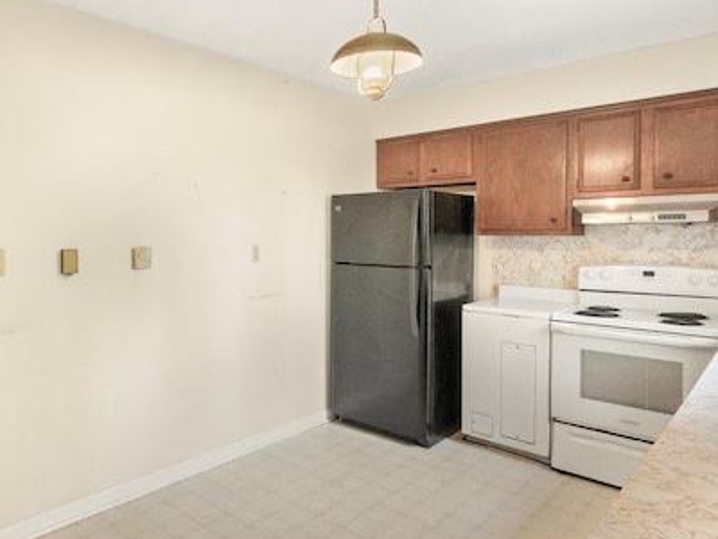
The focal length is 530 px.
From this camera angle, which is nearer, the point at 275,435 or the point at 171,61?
the point at 171,61

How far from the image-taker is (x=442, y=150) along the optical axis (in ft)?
13.1

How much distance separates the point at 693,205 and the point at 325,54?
85.8 inches

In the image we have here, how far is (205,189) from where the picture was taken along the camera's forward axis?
9.99 feet

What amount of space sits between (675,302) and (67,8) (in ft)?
11.9

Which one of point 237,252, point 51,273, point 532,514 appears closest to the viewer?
point 51,273

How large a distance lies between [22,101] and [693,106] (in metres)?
3.40

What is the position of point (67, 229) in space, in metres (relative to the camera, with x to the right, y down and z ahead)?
(-1.40, -0.19, 2.40)

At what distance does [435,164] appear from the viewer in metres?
4.03

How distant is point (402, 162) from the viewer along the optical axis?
13.8 feet

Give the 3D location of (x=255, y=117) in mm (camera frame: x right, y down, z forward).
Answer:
(-669, -961, 3359)

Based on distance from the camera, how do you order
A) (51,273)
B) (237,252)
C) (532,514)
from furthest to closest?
1. (237,252)
2. (532,514)
3. (51,273)

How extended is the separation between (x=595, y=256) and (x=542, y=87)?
113cm

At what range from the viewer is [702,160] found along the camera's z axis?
3.13m

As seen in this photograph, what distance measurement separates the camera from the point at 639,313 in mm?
3404

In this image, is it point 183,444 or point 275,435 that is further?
point 275,435

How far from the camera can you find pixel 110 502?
8.43 feet

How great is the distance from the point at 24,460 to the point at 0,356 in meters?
0.50

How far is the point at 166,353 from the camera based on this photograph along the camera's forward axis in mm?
2853

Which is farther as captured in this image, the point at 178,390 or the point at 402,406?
the point at 402,406

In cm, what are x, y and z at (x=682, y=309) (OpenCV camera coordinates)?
(184, 24, 336)

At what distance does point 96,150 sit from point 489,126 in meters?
2.54

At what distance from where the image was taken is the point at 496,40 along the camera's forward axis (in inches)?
122
